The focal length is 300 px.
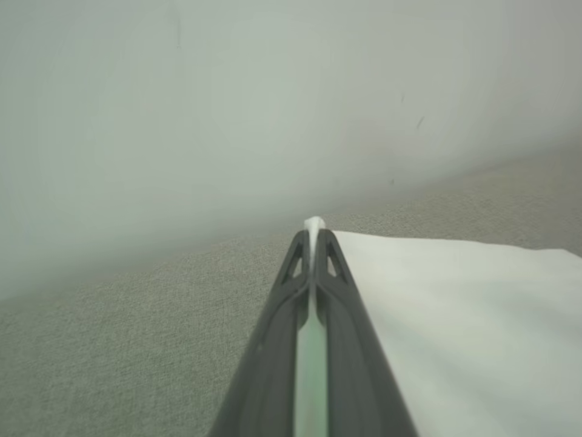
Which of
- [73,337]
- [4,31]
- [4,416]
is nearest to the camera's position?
[4,416]

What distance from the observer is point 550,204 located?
27.1 centimetres

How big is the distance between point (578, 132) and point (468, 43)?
0.323 m

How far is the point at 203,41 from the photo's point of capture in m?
0.281

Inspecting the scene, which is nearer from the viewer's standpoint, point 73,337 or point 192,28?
point 73,337

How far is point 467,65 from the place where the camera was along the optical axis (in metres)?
0.356

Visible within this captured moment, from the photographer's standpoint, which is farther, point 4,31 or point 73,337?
point 4,31

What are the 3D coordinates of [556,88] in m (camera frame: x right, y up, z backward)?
(0.393, 0.194, -0.408)

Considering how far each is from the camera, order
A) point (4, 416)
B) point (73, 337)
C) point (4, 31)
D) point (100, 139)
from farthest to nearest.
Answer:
1. point (100, 139)
2. point (4, 31)
3. point (73, 337)
4. point (4, 416)

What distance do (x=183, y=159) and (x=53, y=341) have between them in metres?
0.214

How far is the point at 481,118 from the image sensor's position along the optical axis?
40.7cm

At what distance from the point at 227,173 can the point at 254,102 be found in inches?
3.57

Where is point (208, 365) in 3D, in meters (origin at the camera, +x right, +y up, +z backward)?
(-0.047, -0.084, -0.167)

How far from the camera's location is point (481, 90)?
381 millimetres

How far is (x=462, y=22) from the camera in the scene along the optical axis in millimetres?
323

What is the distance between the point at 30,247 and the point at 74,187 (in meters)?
0.105

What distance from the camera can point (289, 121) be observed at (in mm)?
346

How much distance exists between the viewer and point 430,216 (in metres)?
0.268

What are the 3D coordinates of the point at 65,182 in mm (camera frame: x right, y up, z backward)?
(-242, 39, -326)

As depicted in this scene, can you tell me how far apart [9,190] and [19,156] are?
0.147 feet

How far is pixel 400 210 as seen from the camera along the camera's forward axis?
0.280m

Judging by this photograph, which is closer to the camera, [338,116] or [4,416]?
[4,416]

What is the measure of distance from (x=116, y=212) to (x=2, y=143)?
119mm
